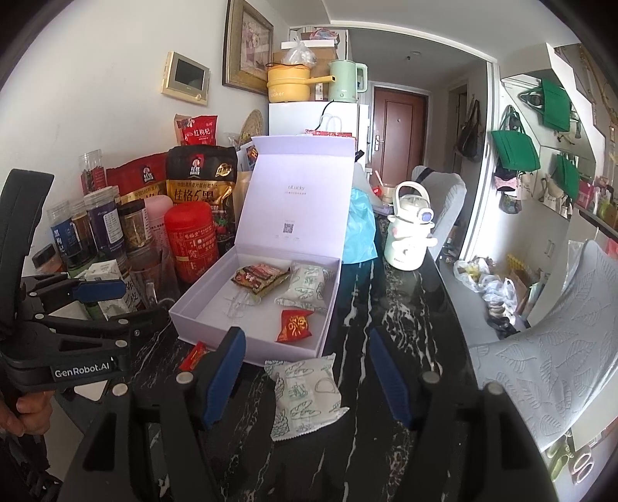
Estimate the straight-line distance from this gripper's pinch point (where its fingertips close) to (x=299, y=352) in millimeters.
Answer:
147

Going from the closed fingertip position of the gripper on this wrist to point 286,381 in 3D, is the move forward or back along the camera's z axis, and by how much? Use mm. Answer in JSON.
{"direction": "forward", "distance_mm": 107}

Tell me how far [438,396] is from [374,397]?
0.235m

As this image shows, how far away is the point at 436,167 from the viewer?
2.950 metres

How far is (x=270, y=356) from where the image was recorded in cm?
28.0

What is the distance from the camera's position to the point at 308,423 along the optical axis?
0.679 ft

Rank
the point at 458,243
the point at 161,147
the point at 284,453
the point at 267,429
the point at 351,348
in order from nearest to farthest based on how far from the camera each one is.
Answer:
the point at 284,453, the point at 267,429, the point at 351,348, the point at 161,147, the point at 458,243

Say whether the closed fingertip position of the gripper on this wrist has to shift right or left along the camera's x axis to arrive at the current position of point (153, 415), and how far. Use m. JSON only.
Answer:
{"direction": "left", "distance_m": 0.056}

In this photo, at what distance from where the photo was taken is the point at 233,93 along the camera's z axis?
80.2cm

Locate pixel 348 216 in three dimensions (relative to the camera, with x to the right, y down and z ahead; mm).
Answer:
(81, -97, 446)

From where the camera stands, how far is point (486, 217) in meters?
1.608

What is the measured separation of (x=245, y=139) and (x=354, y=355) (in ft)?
2.523

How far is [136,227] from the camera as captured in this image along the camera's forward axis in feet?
1.135

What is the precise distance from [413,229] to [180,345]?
483mm

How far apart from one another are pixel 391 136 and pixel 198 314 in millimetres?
4079

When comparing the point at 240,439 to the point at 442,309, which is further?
the point at 442,309

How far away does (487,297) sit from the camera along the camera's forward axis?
4.896 ft

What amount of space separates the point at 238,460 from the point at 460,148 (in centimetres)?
255.6

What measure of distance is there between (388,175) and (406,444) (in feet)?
13.628

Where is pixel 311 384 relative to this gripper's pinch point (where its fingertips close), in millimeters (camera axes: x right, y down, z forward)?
(5, 89, 104)

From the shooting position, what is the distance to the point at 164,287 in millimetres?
341

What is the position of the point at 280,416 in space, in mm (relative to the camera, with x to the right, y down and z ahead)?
(-27, 158, 215)

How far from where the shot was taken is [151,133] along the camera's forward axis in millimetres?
475

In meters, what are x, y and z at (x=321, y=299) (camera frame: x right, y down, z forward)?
(0.025, 0.051, 0.379)

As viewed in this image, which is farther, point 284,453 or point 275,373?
point 275,373

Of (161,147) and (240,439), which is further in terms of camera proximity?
(161,147)

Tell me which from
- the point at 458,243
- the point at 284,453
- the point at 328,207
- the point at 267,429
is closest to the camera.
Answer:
the point at 284,453
